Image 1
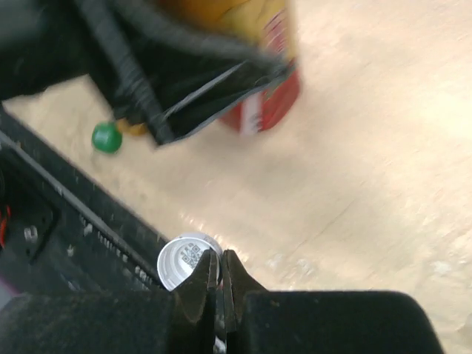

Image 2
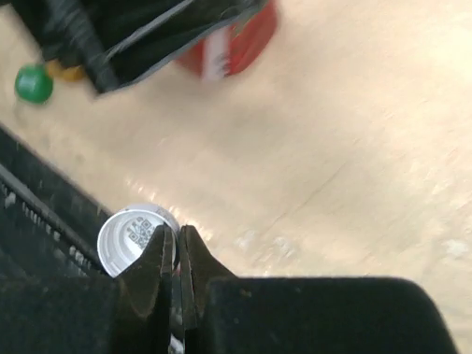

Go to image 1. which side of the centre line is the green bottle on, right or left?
left
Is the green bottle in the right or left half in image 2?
left
